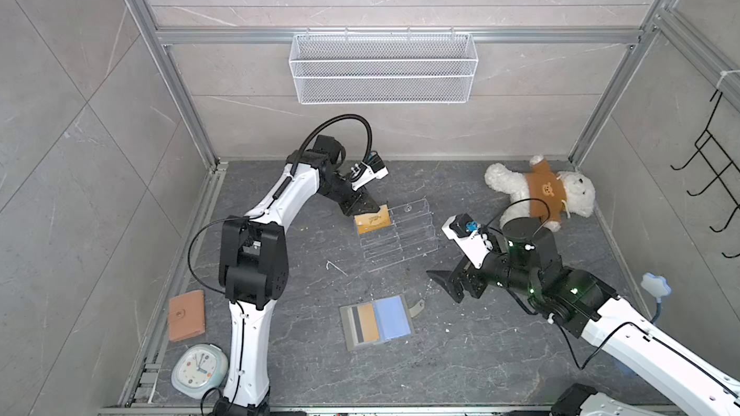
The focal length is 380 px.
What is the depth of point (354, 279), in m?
0.967
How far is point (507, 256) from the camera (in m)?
0.599
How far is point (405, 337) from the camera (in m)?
0.874
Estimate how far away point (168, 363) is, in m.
0.832
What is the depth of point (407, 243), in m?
1.007
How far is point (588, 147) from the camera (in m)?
1.213
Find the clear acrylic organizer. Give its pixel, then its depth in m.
(411, 232), 1.019 m
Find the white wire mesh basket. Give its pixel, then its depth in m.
(339, 73), 0.900 m
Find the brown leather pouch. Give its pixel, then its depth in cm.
(187, 309), 89.5 cm
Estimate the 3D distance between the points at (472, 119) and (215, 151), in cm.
82.4
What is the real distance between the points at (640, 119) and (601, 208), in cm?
29.5
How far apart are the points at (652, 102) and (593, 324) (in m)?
0.723
